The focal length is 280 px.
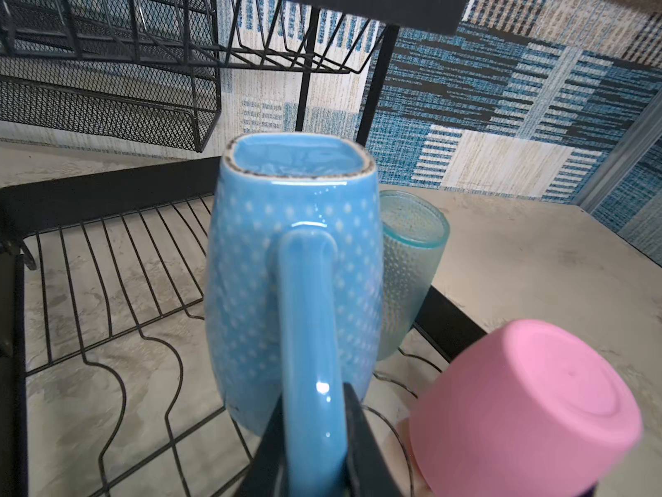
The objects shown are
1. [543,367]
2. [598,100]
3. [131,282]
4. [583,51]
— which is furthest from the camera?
[598,100]

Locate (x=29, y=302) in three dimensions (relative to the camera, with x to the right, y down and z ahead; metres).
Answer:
(-0.235, 0.039, 0.207)

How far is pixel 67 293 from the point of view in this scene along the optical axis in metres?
0.222

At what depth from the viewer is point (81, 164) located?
1.257ft

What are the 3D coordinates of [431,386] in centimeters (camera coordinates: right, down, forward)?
(6.8, 8.8, 19.5)

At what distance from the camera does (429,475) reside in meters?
0.183

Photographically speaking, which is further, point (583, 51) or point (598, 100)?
point (598, 100)

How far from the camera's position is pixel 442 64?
1.472 ft

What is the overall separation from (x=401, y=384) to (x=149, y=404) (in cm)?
18.7

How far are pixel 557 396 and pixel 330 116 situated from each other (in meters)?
0.453

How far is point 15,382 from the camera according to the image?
163 mm

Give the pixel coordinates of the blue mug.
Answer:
(293, 267)

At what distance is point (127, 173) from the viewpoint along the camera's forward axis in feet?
0.938

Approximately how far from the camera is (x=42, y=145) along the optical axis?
41.1 centimetres

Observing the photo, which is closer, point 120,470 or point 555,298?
point 120,470

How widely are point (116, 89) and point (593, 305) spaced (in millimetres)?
729

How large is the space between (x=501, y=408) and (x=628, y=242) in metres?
0.691

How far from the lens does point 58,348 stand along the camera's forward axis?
0.638 feet
